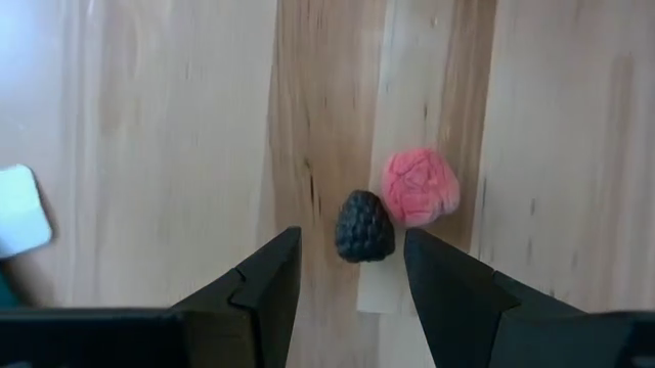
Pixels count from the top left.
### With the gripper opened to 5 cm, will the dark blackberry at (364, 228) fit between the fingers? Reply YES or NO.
YES

